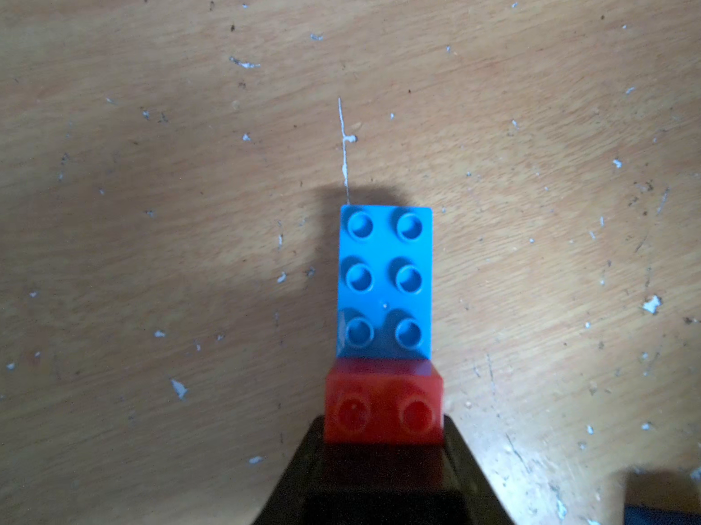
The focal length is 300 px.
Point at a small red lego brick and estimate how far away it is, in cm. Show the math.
Pixel: (382, 396)
Opposite edges: (325, 400), (441, 403)
Apparent span = sqrt((441 - 325)^2 + (403 - 400)^2) = 116 px
Actual span ≈ 3.1 cm
Depth = focal length * actual span / apparent span = 300 * 3.1 / 116 = 8.0 cm
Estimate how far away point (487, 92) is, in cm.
12.9
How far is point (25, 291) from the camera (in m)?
0.11
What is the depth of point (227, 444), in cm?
11.1
